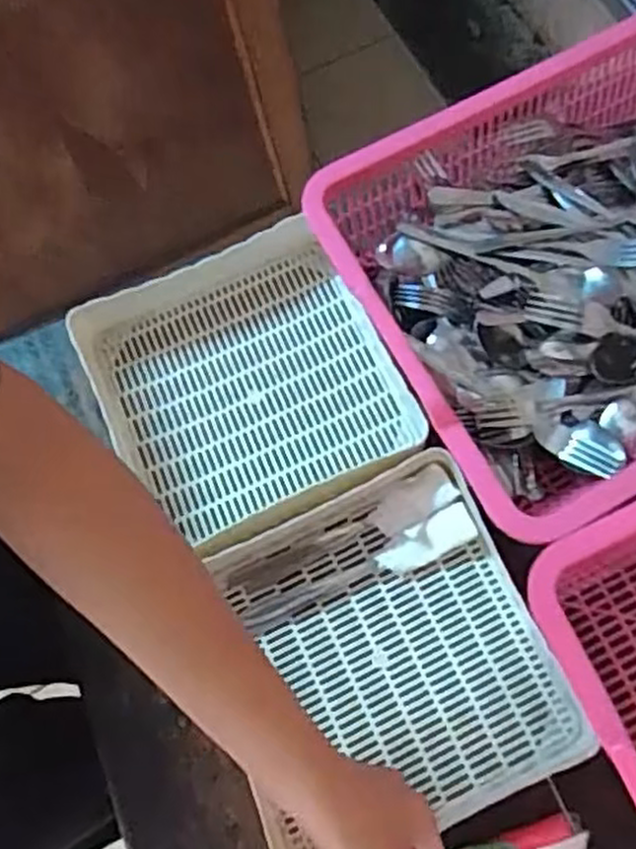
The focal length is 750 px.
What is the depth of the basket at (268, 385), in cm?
58.3
